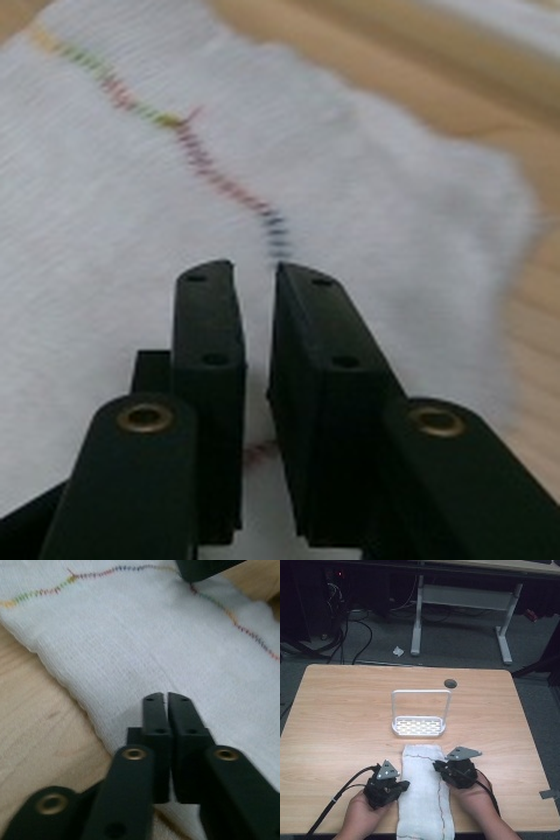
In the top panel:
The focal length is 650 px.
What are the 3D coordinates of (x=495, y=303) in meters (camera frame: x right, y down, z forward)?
(0.043, 0.005, 0.137)

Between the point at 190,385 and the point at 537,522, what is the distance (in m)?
0.037

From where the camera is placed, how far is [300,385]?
0.082 meters

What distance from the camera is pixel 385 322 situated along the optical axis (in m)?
0.132

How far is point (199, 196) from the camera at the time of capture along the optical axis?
14.8 cm

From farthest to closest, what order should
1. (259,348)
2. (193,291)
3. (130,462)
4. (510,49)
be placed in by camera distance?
(510,49) → (259,348) → (193,291) → (130,462)

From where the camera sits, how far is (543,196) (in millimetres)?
152

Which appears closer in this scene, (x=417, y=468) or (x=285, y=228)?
(x=417, y=468)

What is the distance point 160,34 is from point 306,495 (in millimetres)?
135

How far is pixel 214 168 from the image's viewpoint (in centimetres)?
15.2

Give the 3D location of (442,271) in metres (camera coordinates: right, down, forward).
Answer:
(0.033, -0.002, 0.140)

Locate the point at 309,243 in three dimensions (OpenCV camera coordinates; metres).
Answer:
(0.006, -0.008, 0.142)

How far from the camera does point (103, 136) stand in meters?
0.156

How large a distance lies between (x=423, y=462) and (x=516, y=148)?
4.50 inches

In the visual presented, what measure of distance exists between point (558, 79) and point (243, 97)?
0.073 meters

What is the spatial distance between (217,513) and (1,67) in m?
0.139

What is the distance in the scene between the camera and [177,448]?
0.063 meters

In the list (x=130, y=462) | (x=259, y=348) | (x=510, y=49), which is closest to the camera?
(x=130, y=462)

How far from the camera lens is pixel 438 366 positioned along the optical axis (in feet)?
0.420

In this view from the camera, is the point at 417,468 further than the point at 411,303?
No

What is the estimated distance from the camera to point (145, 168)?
15.1cm

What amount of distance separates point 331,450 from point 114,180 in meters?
0.095

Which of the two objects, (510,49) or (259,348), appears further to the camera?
(510,49)
